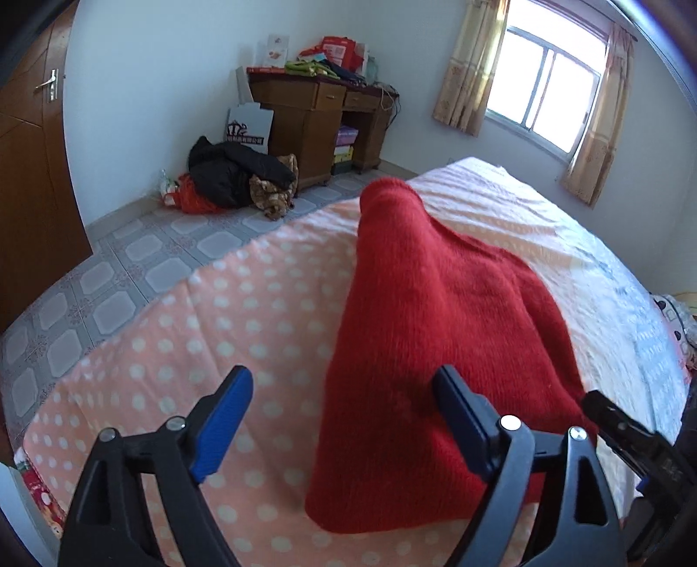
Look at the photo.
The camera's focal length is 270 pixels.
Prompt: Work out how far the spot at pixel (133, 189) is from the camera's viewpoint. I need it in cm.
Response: 106.9 cm

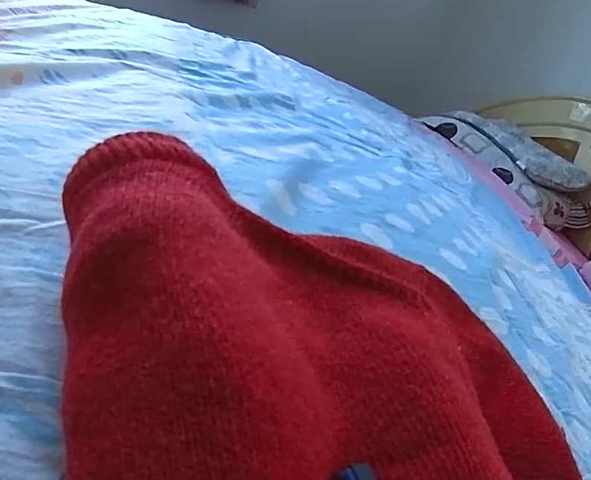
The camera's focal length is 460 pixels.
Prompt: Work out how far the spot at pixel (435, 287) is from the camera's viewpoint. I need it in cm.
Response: 20.9 cm

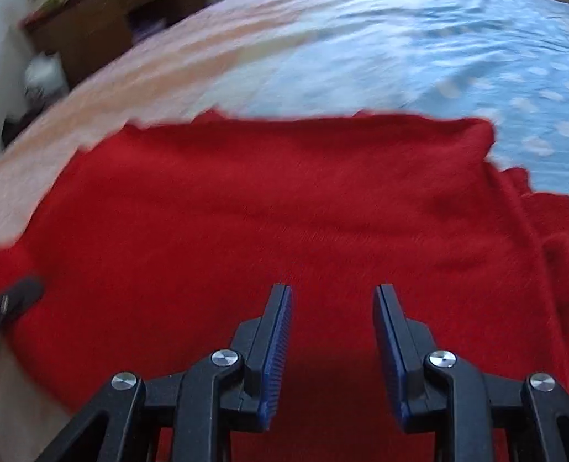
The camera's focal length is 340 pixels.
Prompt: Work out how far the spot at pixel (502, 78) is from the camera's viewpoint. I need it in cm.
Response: 30.8 cm

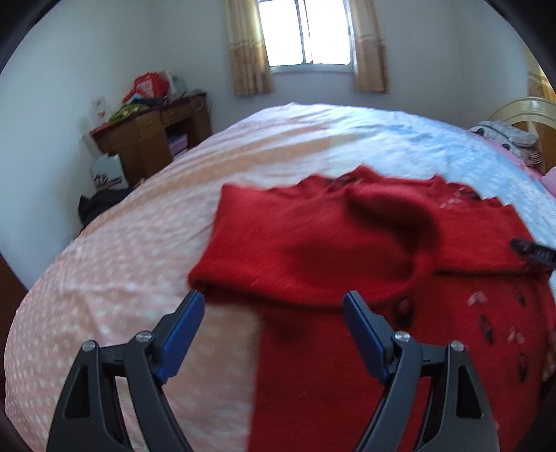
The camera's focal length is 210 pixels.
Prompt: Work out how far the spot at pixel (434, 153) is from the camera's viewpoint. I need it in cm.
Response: 39.4 cm

